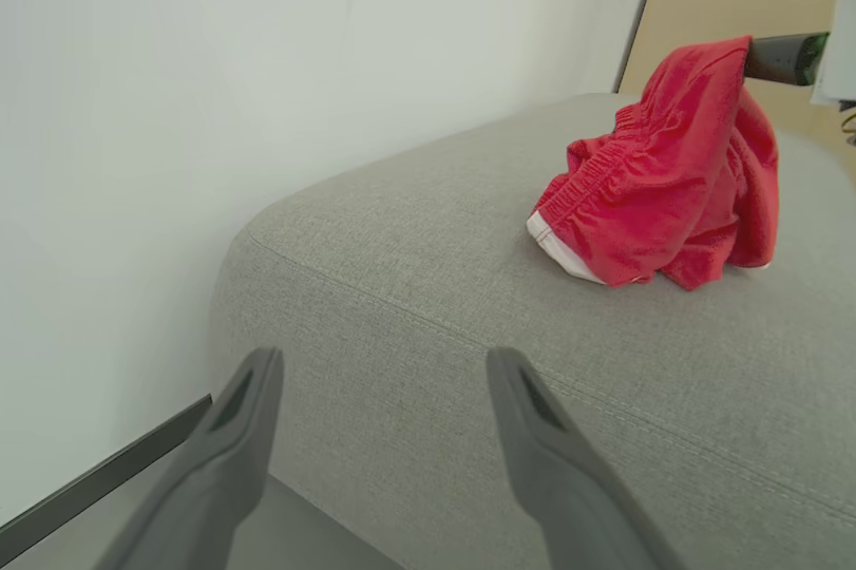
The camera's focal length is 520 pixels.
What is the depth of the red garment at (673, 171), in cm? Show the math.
True size ≈ 14.8 cm
Edges: (534, 207), (775, 146)
Size in pixels = √((775 − 534)² + (207 − 146)²) = 249 px
Depth = focal length × true size / size in pixels = 520 × 14.8 / 249 = 30.9 cm
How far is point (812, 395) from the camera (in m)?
0.275
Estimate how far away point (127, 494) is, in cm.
56.2
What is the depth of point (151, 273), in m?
0.506
